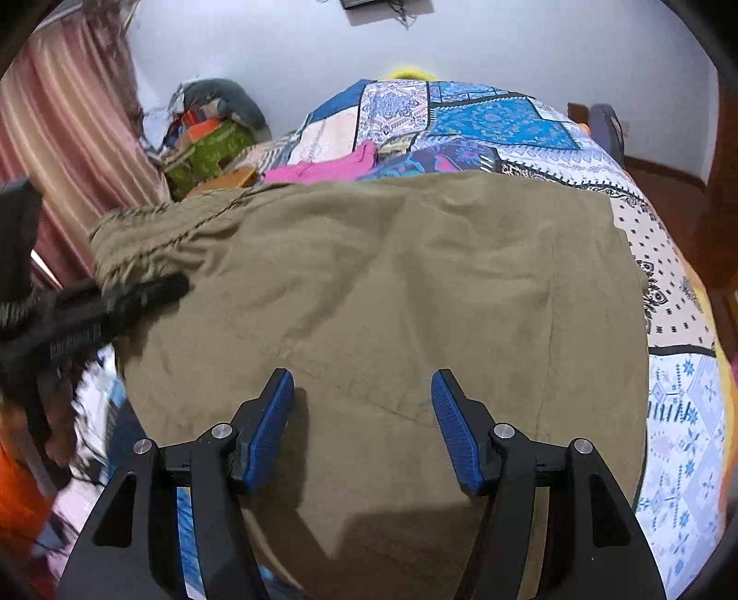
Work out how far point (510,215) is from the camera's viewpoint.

about 18.2 cm

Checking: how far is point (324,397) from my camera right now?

about 11.8 cm

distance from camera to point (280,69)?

about 115.5 cm

